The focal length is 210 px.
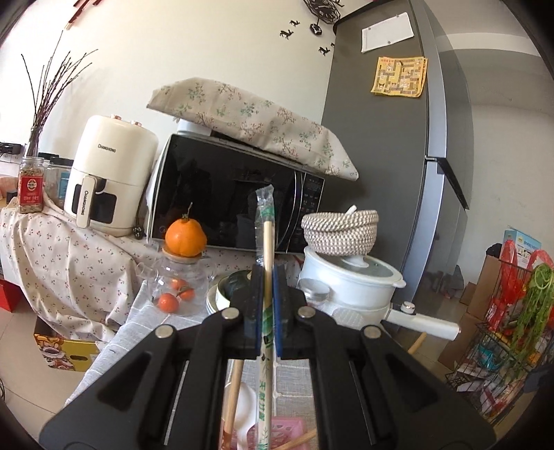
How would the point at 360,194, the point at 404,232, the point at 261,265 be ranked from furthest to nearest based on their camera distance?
the point at 360,194
the point at 404,232
the point at 261,265

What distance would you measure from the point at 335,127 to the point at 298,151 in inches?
17.45

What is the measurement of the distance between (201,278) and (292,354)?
16.26 inches

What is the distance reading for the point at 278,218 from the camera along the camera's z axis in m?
0.581

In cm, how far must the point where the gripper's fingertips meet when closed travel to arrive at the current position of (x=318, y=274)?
28.0

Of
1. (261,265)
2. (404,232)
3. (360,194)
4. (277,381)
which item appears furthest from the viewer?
(360,194)

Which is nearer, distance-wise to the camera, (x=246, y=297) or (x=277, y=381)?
(x=246, y=297)

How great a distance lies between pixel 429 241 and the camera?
46.2 cm

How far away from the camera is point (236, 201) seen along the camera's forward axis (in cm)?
51.4

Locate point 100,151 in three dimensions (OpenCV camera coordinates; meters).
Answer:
(-0.396, -0.157, 0.371)

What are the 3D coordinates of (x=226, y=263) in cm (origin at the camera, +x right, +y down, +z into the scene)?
(-11.1, 12.6, 56.6)

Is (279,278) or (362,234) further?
(362,234)

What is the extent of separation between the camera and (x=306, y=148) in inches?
21.38

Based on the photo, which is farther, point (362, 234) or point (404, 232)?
point (404, 232)

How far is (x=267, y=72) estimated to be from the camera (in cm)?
78.7

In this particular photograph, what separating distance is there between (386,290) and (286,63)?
100.1 centimetres

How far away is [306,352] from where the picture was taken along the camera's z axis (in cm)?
6.3

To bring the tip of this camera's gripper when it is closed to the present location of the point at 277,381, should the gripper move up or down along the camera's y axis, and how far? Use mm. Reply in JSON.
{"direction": "down", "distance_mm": 226}

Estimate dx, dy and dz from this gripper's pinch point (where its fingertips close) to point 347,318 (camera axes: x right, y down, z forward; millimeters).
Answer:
(130, 129, 169)

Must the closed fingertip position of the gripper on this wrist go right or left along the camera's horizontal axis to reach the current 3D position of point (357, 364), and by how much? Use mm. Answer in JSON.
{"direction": "right", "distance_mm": 31}

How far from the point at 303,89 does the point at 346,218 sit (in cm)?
79.1

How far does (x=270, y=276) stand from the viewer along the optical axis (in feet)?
0.368

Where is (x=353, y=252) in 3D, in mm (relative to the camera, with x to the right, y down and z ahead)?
(170, 69, 393)

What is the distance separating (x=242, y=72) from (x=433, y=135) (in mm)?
759

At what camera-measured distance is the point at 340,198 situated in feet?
2.571

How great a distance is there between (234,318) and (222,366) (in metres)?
0.022

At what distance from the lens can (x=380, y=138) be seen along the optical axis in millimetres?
643
